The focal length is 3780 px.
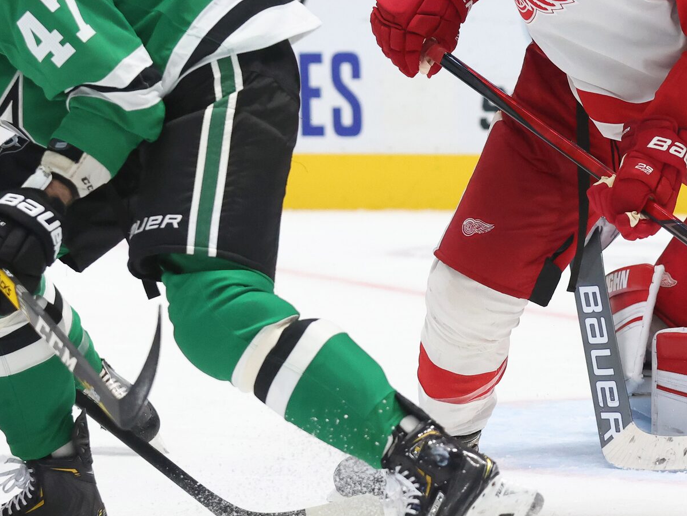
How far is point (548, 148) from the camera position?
5730mm

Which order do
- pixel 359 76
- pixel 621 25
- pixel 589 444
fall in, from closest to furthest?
1. pixel 621 25
2. pixel 589 444
3. pixel 359 76

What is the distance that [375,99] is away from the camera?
44.6 feet

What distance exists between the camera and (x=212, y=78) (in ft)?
15.5

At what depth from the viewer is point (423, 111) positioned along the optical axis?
13509mm

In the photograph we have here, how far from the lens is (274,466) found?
645 centimetres

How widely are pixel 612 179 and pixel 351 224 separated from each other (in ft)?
24.8

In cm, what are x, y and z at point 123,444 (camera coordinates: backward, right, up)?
(-681, -40, -34)

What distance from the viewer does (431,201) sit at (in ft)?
44.4

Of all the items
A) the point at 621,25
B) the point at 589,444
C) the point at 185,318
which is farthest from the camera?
the point at 589,444

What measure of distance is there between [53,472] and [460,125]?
8452mm

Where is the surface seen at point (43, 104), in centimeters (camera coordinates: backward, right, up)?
(-481, -38, 19)

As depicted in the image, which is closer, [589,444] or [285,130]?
[285,130]

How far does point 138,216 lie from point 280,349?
1.12 feet

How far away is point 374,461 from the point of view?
14.5 feet

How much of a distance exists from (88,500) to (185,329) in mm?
586

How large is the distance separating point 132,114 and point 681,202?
28.6 ft

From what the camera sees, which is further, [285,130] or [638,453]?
[638,453]

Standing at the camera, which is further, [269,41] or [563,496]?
[563,496]

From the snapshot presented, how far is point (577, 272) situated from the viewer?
615 centimetres

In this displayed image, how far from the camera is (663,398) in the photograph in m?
6.46

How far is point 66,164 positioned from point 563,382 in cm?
356

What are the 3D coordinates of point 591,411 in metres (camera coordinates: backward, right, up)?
(-7.33, 0.48, -0.30)
